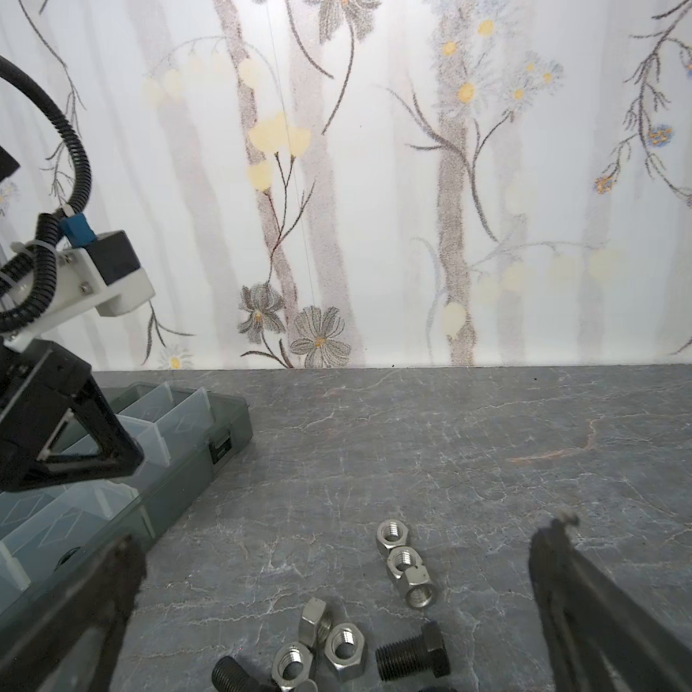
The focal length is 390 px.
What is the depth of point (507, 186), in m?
0.478
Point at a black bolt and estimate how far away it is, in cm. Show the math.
Pixel: (418, 654)
Opposite edges: (377, 665), (444, 645)
Span in the image = √((444 - 377)² + (665 - 645)²) = 70 px
Physical span ≈ 4.0 cm
Depth = focal length · physical span / span in the image = 390 · 4.0 / 70 = 22.3 cm
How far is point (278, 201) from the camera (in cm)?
55.6
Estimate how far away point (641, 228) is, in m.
0.457
